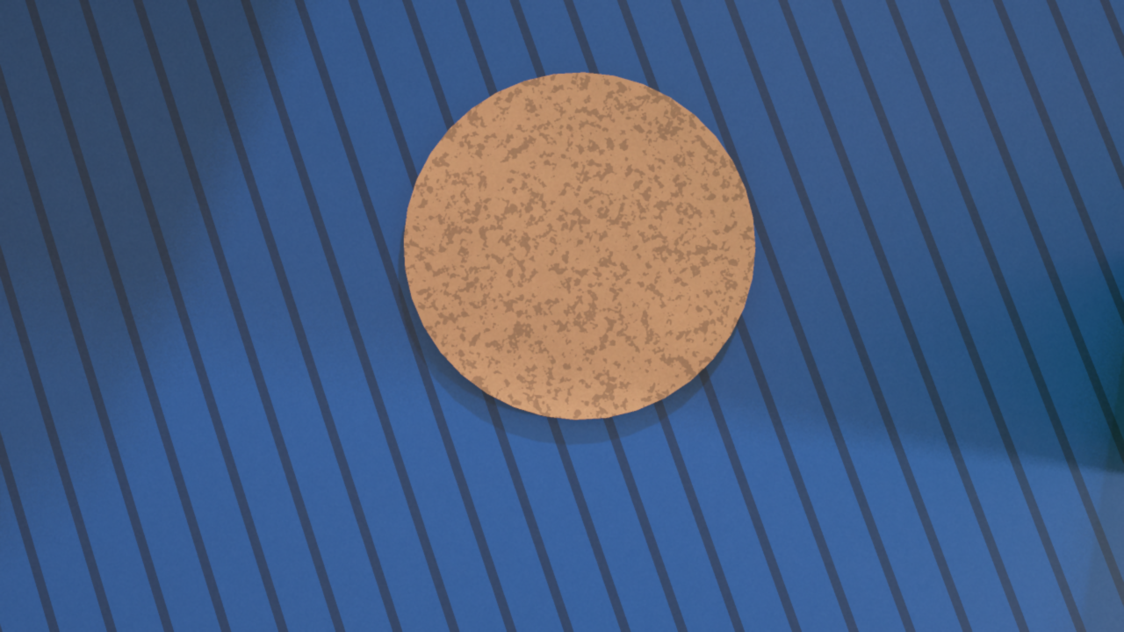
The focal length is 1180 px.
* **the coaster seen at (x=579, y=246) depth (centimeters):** 29.4
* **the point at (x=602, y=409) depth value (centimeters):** 29.0
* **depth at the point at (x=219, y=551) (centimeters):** 28.9
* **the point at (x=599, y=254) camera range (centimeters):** 29.4
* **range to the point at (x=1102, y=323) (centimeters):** 29.6
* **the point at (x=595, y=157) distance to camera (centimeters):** 29.6
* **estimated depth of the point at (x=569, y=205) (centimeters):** 29.5
